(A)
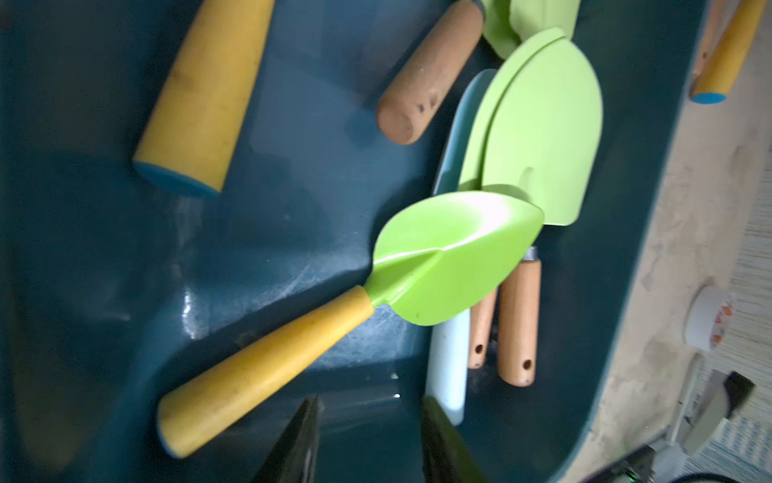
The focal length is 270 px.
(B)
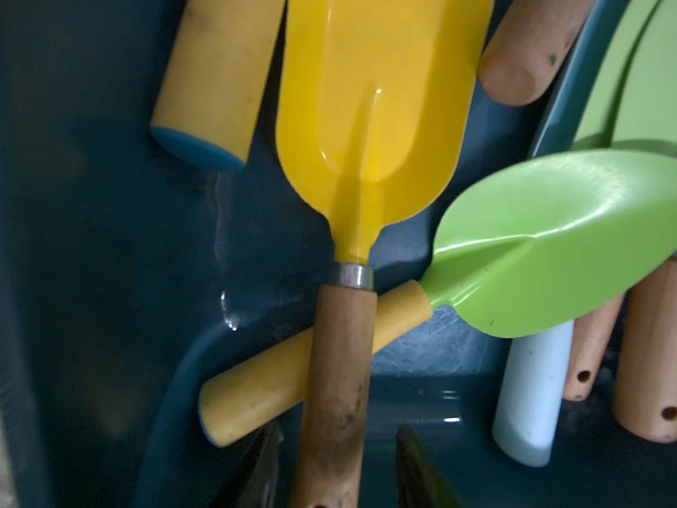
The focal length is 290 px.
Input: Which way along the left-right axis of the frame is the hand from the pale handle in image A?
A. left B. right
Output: B
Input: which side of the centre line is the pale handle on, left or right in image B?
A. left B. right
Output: B
